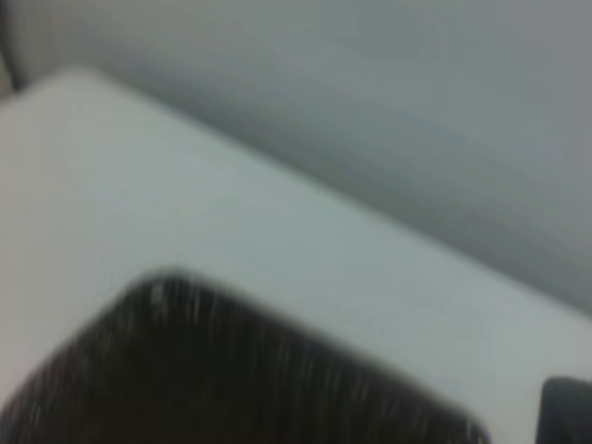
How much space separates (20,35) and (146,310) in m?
0.653

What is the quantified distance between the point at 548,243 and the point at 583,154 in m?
0.123

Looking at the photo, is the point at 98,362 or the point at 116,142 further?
the point at 116,142

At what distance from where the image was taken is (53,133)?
0.911 meters

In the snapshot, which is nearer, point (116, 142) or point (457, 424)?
point (457, 424)

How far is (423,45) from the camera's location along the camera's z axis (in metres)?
0.720

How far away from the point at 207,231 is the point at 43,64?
0.524m

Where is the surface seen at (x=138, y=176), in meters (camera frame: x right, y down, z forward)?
(-0.191, -0.055, 0.859)

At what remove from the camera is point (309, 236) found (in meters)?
0.800

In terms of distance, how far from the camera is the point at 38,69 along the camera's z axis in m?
1.157

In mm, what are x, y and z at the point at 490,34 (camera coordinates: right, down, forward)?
(185, -178, 672)

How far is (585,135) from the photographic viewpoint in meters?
0.679

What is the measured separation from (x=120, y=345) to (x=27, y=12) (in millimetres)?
655

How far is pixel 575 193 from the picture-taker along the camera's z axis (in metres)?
0.722

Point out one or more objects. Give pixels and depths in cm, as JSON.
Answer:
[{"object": "black basket", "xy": [226, 406], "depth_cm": 61.2}]

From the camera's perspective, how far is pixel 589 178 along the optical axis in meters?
0.704

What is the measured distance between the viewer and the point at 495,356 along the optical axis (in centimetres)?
69.4
